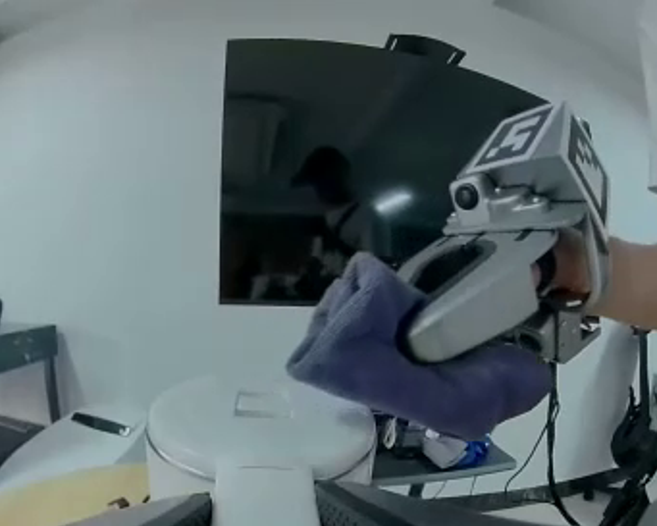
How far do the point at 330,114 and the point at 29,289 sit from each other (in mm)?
1406

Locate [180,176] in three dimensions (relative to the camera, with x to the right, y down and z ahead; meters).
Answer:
(-0.548, -0.360, 1.041)

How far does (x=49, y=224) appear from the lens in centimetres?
93.4

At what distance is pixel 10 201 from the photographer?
90.7cm

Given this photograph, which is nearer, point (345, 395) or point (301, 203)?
point (345, 395)

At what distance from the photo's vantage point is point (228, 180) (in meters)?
0.639

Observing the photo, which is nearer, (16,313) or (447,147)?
(447,147)

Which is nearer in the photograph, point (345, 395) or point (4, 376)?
point (345, 395)

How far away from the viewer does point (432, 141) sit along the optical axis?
74.3 cm

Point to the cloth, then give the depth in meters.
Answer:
[397, 355], 0.129 meters

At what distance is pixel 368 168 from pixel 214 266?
0.643 m

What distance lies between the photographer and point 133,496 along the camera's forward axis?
255 millimetres

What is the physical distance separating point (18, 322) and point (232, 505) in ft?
5.256

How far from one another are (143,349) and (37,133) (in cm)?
120.7

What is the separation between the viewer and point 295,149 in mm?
673

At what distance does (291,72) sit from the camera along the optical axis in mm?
693

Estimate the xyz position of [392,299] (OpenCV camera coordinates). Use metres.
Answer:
(0.027, 0.015, 0.127)

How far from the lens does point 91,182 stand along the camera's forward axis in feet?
3.228
